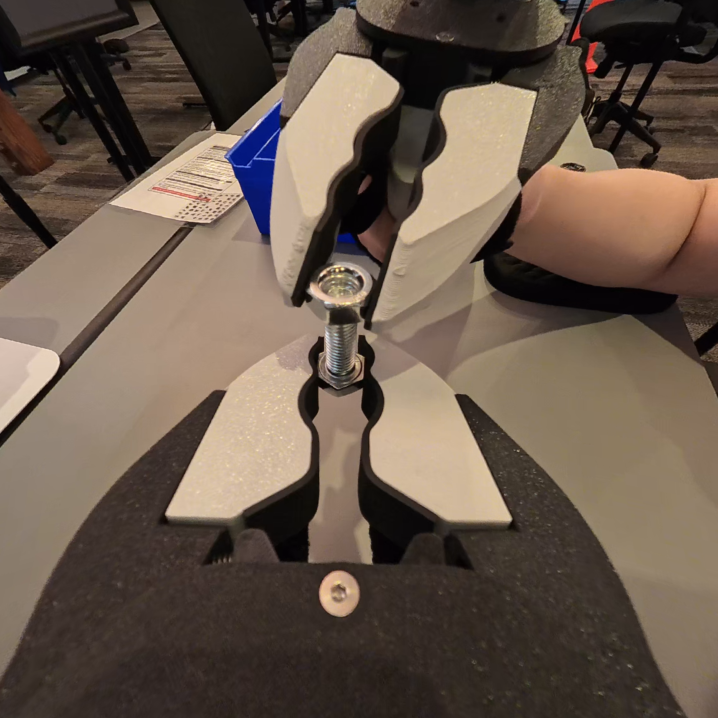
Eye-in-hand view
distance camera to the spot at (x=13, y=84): 128 in
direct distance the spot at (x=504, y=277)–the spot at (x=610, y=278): 3 in
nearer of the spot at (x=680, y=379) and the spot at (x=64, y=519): the spot at (x=64, y=519)
